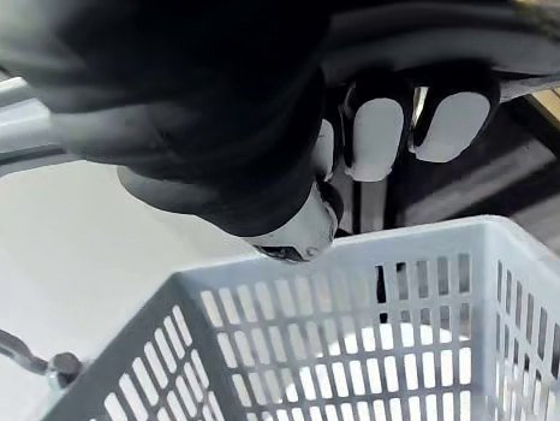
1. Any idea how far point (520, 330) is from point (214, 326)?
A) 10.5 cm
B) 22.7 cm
B) 22.7 cm
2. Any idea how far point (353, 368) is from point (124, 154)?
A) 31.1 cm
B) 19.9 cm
A) 31.1 cm
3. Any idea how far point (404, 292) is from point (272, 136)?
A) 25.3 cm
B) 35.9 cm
A) 25.3 cm
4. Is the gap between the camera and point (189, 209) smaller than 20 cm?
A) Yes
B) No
A) Yes
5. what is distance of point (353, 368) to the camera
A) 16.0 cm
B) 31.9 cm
B) 31.9 cm
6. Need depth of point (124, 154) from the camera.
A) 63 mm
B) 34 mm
A) 63 mm
